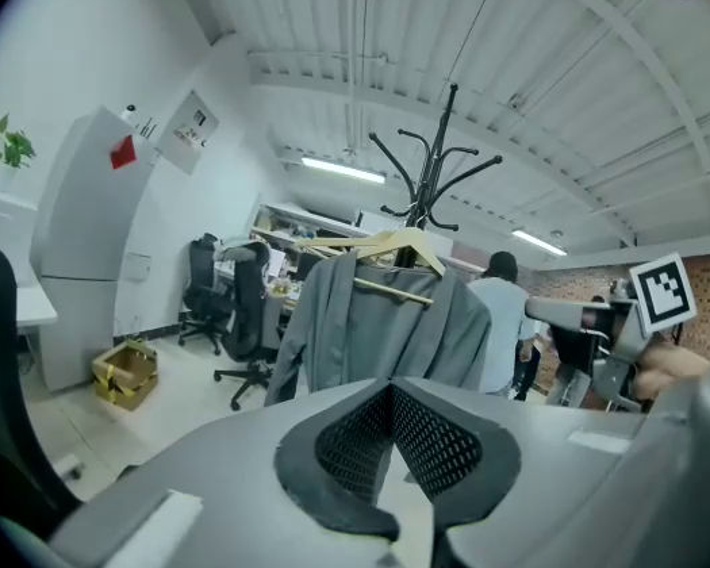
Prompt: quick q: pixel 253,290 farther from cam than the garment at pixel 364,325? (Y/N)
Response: Y

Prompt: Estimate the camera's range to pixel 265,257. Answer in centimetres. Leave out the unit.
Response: 129.7

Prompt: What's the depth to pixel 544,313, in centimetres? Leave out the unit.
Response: 17.8

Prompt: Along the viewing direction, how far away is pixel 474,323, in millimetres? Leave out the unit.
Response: 381

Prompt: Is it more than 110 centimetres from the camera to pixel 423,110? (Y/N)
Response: Y

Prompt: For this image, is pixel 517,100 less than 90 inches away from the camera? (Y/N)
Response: Y

